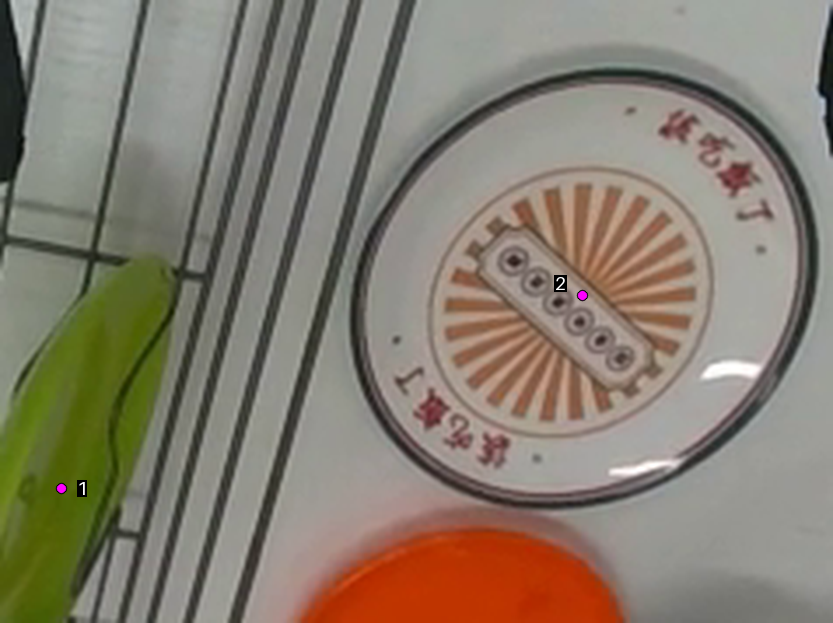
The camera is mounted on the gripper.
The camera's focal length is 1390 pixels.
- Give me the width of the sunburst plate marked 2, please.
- Approx. 17.6 centimetres
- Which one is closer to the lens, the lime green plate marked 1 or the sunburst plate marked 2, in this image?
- The lime green plate
